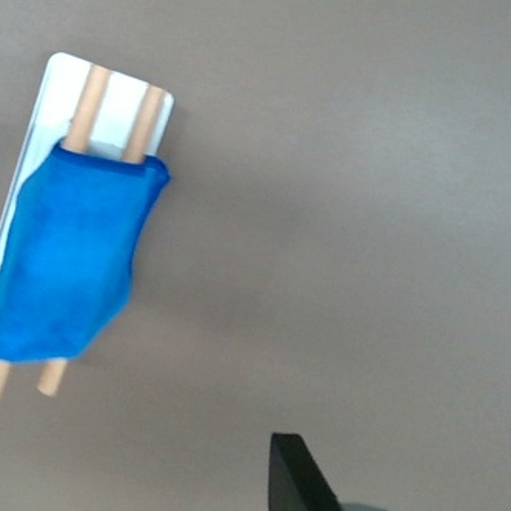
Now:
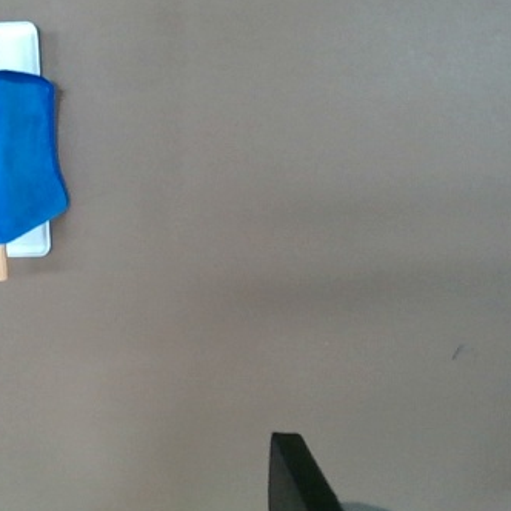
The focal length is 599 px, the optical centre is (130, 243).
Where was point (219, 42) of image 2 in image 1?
[350, 188]
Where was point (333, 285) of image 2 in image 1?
[350, 456]
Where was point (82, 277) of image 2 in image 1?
[107, 379]
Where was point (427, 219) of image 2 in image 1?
[457, 421]
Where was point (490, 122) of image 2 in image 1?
out of view
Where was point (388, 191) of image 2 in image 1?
[437, 386]
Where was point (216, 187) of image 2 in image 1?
[284, 331]
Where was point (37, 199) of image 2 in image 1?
[111, 302]
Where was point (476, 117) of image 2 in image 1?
out of view
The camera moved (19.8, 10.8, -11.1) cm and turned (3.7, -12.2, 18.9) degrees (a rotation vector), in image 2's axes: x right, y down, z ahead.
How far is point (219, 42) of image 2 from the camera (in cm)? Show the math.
Same point in image 1: (350, 188)
Lens distortion: small
Corrected for the turn = (350, 188) rotated by (-3.7, 12.2, -18.9) degrees = (477, 125)
Parallax in x = 477 - 219 = 258 px
Pixels from centre = 477 - 130 = 347 px
Depth = (focal length * move right - pixels from centre * move ahead) / parallax = (599 * 19.8 - 347 * (-11.1)) / 258 = (11860.2 - (-3851.7)) / 258 = 15711.9 / 258 = 60.9 cm
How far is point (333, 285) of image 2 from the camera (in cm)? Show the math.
Same point in image 1: (350, 456)
Lens distortion: small
Corrected for the turn = (350, 456) rotated by (-3.7, 12.2, -18.9) degrees = (591, 411)
Parallax in x = 591 - 333 = 258 px
Pixels from centre = 591 - 130 = 461 px
Depth = (focal length * move right - pixels from centre * move ahead) / parallax = (599 * 19.8 - 461 * (-11.1)) / 258 = (11860.2 - (-5117.1)) / 258 = 16977.3 / 258 = 65.8 cm
